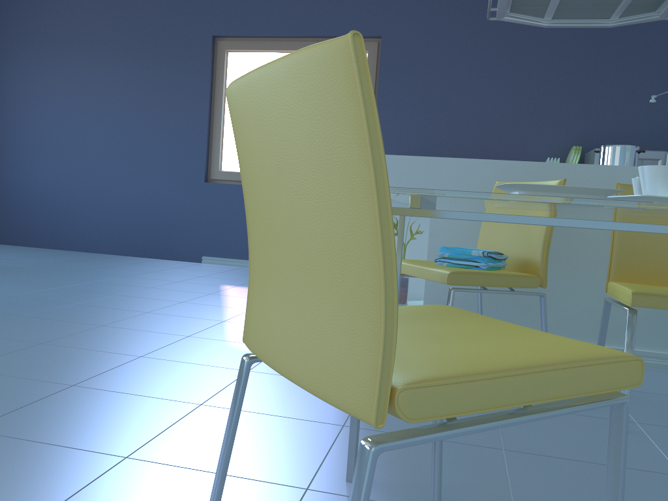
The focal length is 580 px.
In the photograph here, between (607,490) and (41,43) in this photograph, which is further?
(41,43)

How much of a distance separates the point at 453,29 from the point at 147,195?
117 inches

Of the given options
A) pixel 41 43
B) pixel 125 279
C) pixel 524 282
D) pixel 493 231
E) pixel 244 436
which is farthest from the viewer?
pixel 41 43

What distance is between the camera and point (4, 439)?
1245 millimetres

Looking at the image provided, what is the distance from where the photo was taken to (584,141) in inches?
173

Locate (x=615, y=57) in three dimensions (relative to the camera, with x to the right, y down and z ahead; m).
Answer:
(2.10, -1.44, 4.32)

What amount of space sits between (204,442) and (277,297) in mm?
723

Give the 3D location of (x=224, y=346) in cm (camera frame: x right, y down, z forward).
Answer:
(-41, 36, 219)

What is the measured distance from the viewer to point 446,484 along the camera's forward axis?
3.86ft

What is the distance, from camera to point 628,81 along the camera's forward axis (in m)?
4.30

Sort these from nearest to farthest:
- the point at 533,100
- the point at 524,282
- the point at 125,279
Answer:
the point at 524,282 → the point at 125,279 → the point at 533,100

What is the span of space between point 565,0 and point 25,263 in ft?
12.8

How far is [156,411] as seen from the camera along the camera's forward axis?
1.47 meters

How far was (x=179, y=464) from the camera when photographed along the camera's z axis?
3.88ft

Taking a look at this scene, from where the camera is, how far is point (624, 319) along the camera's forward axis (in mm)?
2353

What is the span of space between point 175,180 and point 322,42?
482 centimetres

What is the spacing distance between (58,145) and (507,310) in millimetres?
4568

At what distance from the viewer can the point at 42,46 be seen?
5.35 meters

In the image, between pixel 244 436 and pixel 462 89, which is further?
pixel 462 89

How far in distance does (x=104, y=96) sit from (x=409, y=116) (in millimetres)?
2775

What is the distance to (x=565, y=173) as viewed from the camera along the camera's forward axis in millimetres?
2372

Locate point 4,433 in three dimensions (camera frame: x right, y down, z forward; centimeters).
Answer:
(-73, 40, 127)
